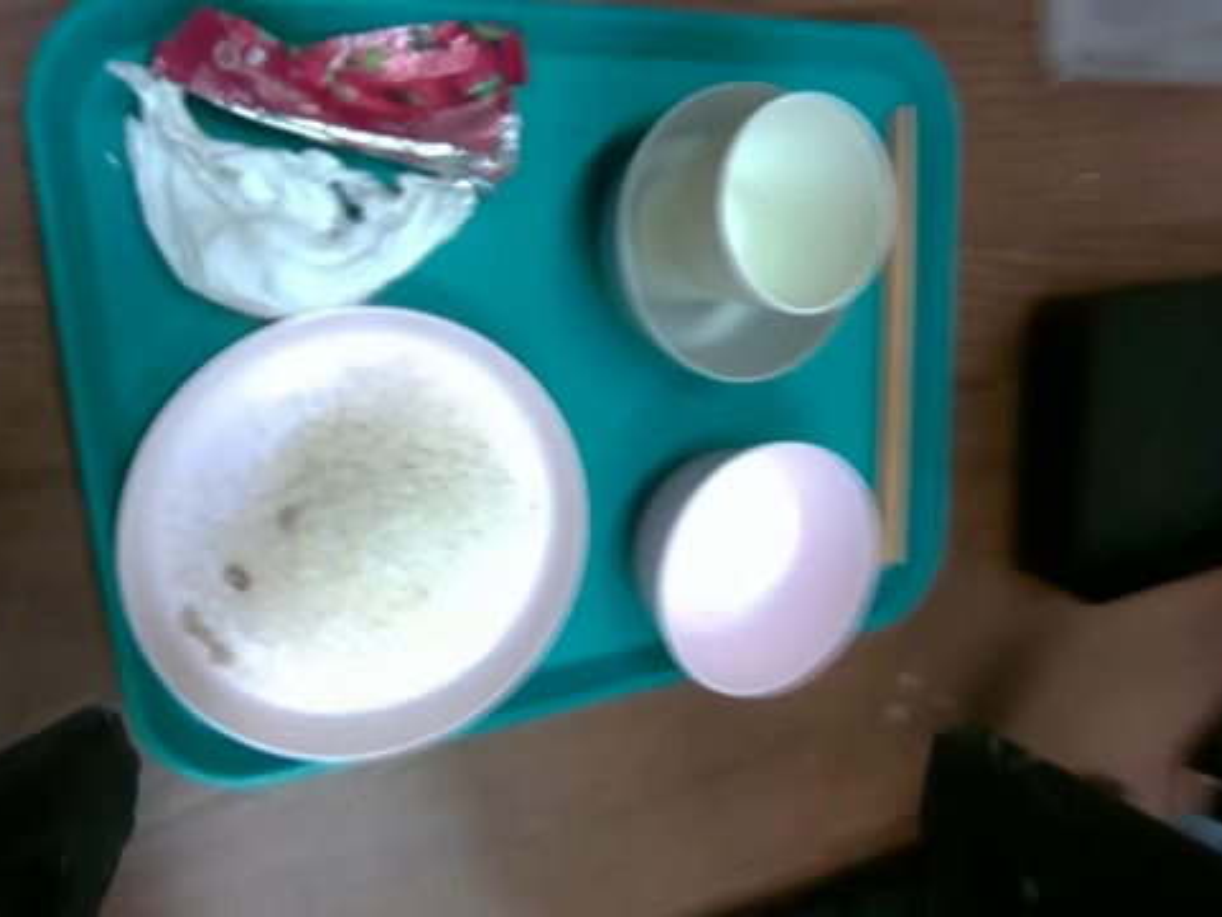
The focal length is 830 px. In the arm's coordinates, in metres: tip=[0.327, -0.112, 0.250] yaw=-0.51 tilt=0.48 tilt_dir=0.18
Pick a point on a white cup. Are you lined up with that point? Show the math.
White cup: pixel (770, 212)
Spot straight below the gripper: (291, 448)
Offset right in the image ≈ 0.161 m
Offset up in the image ≈ 0.090 m
Image right, in the arm's axes = (cos(yaw), sin(yaw)) = (cos(-0.51), sin(-0.51)) = (0.873, -0.488)
Image up, in the arm's axes = (-sin(yaw), cos(yaw)) = (0.488, 0.873)
Move = offset right × image right + offset up × image up = 0.161 × (0.873, -0.488) + 0.090 × (0.488, 0.873) = (0.184, 0.000) m
Goal = tip + move = (0.327, -0.112) + (0.184, 0.000) = (0.511, -0.112) m
Distance to move = √(0.184² + 0.000²) = 0.184 m
Lined up (within 0.02 m)? 0.184 ≥ 0.02, so no
